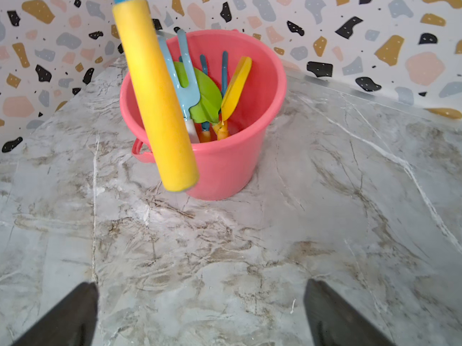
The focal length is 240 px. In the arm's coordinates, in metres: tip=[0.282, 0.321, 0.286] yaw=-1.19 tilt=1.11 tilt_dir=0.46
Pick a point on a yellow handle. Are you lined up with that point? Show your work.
Yellow handle: pixel (159, 93)
Going straight down, the gripper lands at: (234, 333)
Gap right in the image ≈ -0.023 m
Gap up in the image ≈ 0.089 m
Image right, in the arm's axes = (cos(yaw), sin(yaw)) = (cos(-1.19), sin(-1.19)) = (0.372, -0.928)
Image up, in the arm's axes = (-sin(yaw), cos(yaw)) = (0.928, 0.372)
Move = gap right * image right + gap up * image up = -0.023 * (0.372, -0.928) + 0.089 * (0.928, 0.372) = (0.074, 0.054) m
Target = tip + move = (0.282, 0.321) + (0.074, 0.054) = (0.356, 0.375) m
Distance to move = sqrt(0.074^2 + 0.054^2) = 0.092 m
Lined up (within 0.02 m)? 0.092 >= 0.02, so no
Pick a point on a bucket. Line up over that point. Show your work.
Bucket: pixel (230, 162)
Going straight down, the gripper lands at: (234, 333)
Gap right in the image ≈ 0.011 m
Gap up in the image ≈ 0.156 m
Image right, in the arm's axes = (cos(yaw), sin(yaw)) = (cos(-1.19), sin(-1.19)) = (0.372, -0.928)
Image up, in the arm's axes = (-sin(yaw), cos(yaw)) = (0.928, 0.372)
Move = gap right * image right + gap up * image up = 0.011 * (0.372, -0.928) + 0.156 * (0.928, 0.372) = (0.149, 0.048) m
Target = tip + move = (0.282, 0.321) + (0.149, 0.048) = (0.431, 0.369) m
Distance to move = sqrt(0.149^2 + 0.048^2) = 0.157 m
Lined up before the move (within 0.02 m)? 0.157 >= 0.02, so no
